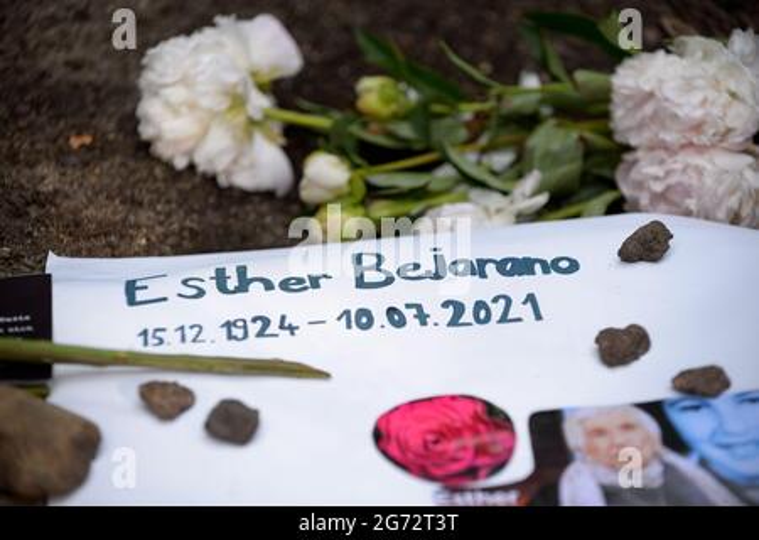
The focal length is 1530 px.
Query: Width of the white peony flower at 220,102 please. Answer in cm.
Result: 11.4
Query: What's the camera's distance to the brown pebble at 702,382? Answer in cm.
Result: 85.2
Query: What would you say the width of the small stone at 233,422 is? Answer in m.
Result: 0.027
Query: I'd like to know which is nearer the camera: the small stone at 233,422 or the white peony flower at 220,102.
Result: small stone
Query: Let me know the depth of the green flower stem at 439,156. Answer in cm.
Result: 109.2
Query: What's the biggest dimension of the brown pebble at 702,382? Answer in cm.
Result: 3.2
